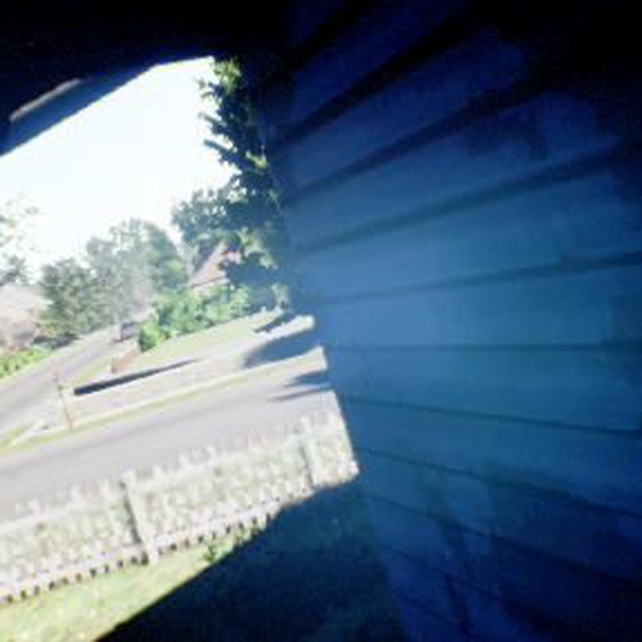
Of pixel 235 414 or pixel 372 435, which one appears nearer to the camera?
pixel 372 435

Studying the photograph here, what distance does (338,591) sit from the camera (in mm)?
7596

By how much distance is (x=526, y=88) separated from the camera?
1843 millimetres

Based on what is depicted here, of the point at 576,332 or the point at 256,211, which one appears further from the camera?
the point at 256,211

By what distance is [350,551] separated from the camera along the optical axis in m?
8.52

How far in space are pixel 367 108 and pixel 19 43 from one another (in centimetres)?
114

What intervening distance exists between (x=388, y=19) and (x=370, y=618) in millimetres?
5967

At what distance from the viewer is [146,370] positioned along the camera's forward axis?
118ft

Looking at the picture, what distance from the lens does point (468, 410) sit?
97.7 inches

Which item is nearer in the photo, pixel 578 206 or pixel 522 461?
pixel 578 206

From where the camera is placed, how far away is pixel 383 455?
310 centimetres

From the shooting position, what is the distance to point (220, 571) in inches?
352

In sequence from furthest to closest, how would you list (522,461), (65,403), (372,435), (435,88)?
(65,403)
(372,435)
(522,461)
(435,88)

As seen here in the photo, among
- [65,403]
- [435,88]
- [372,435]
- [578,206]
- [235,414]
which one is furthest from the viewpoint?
[65,403]

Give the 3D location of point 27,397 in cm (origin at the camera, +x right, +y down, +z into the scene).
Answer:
(-1689, 431, 4015)

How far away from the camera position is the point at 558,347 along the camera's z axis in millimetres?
2038

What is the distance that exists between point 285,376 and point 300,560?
44.8 ft

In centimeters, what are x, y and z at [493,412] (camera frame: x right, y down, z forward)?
(55, 29, 237)

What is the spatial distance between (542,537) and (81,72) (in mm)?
2389

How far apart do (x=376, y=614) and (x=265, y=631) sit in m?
1.12

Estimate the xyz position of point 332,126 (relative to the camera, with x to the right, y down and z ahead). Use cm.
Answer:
(4, -74, 267)

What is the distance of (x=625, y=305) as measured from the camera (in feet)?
5.91

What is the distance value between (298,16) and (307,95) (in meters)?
0.29
